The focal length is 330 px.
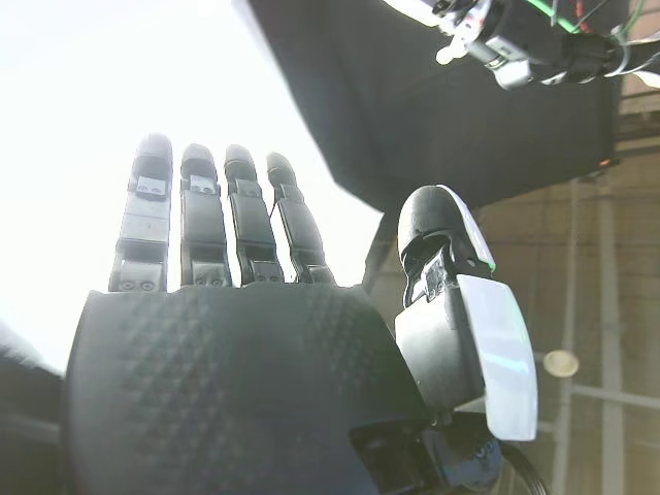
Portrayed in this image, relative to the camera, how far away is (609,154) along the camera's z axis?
1003mm

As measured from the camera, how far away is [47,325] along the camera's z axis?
362mm

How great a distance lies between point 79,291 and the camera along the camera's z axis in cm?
38.9
